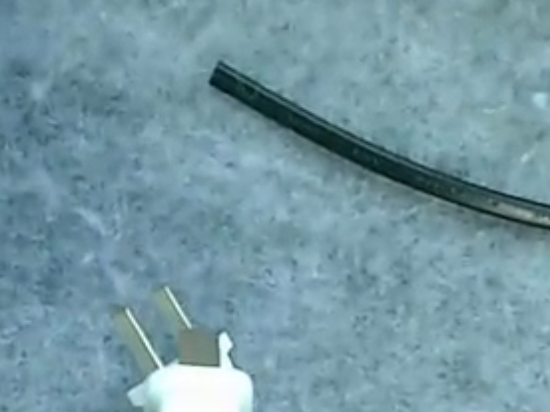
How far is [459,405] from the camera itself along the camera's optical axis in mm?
191

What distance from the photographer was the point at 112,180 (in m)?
0.197

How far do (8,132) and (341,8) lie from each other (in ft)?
0.254

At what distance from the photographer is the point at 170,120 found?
7.80 inches

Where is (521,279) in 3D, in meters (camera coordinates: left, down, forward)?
(-0.053, 0.016, 0.194)

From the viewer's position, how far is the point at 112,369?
192mm

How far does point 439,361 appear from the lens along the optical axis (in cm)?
19.2

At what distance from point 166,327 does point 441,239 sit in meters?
0.063

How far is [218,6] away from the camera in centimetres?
20.1

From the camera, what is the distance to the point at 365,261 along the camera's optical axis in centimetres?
19.4

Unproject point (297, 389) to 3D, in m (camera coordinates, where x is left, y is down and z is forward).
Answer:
(-0.005, 0.039, 0.191)

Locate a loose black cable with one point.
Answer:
[479,194]

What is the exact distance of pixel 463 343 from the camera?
192 millimetres

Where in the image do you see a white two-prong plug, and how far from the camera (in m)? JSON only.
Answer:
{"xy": [180, 403], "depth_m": 0.127}
